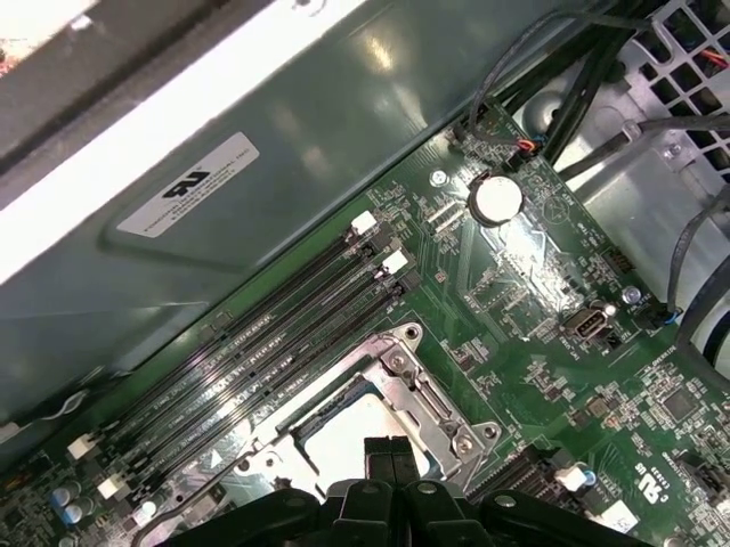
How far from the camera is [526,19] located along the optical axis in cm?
15.3

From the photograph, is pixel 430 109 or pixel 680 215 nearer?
pixel 430 109

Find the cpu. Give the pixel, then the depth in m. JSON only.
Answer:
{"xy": [354, 439], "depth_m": 0.191}

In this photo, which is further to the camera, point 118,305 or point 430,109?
point 430,109

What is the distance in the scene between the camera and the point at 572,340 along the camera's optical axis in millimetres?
201

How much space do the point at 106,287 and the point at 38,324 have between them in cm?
1.5

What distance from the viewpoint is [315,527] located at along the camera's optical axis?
0.099 m

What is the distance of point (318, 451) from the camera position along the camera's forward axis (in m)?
0.191

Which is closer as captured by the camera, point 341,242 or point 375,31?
point 375,31

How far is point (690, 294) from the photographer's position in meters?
0.214

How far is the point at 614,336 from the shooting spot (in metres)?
0.191

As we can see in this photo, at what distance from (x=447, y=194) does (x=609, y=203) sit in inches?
3.23

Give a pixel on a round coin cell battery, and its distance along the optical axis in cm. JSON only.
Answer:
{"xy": [497, 197], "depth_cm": 19.7}

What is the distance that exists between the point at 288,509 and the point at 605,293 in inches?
6.59

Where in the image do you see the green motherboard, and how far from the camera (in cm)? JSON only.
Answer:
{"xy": [537, 342], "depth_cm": 20.1}

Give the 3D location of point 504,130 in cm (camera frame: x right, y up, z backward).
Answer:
(6.4, 6.7, -20.3)

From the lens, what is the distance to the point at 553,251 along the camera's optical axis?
20.2 cm

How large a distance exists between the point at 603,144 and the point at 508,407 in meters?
0.135

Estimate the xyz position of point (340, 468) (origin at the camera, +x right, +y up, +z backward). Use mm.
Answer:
(-9, -81, -191)

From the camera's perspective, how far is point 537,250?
202mm
